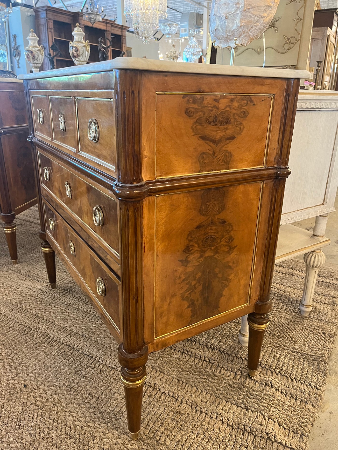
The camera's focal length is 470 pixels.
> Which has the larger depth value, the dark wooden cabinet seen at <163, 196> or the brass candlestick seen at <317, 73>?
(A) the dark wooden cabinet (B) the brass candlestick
B
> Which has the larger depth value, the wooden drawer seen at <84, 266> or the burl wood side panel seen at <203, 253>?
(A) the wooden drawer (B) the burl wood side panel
A
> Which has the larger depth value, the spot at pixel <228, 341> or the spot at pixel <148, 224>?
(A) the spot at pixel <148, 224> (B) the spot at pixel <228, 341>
B
